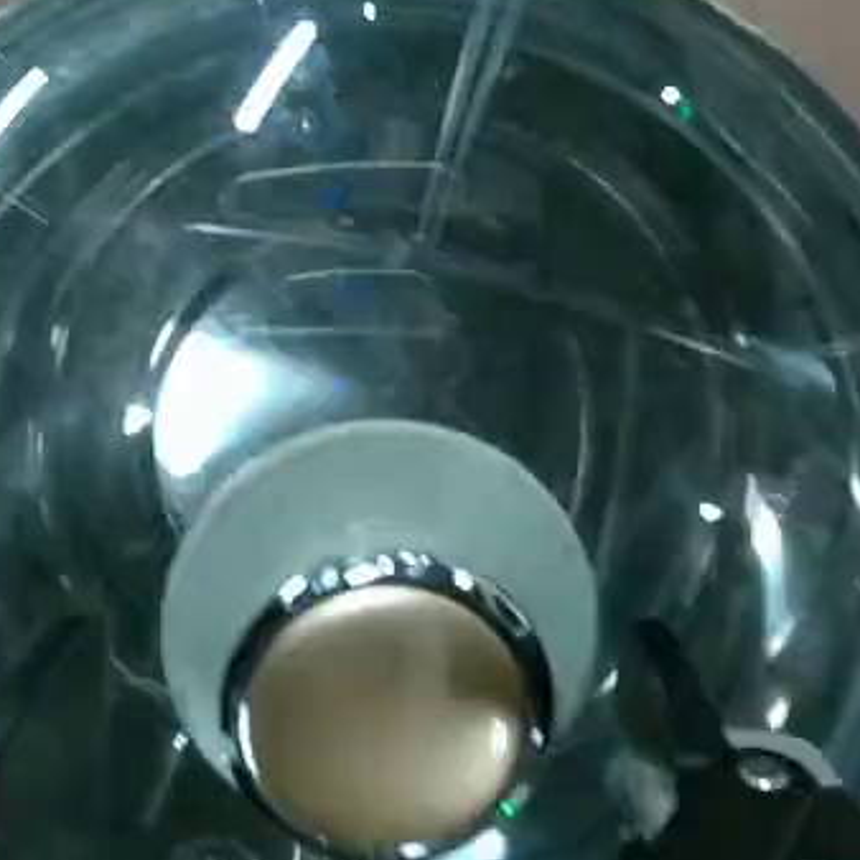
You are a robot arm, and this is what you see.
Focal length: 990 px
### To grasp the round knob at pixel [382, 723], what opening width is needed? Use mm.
Something like 37 mm.

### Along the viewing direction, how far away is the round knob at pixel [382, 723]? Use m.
Depth: 0.124 m.

